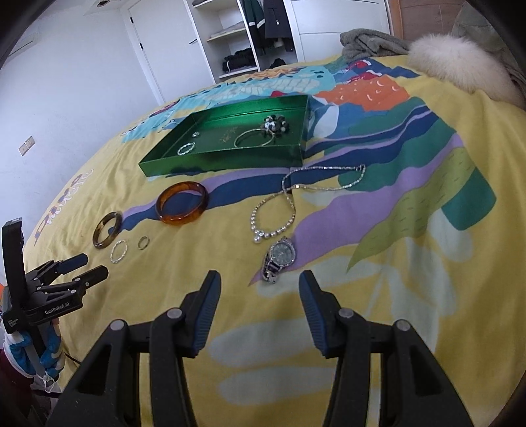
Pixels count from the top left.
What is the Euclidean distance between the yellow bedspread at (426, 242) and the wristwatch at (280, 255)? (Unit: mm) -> Roughly 130 mm.
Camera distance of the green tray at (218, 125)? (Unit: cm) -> I'd estimate 41.6 cm.
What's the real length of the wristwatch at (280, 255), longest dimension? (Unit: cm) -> It's 4.0 cm long.
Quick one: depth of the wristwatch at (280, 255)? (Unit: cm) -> Its depth is about 17.4 cm.
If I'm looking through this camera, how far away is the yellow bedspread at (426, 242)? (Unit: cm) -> Somewhere near 12.2 cm.
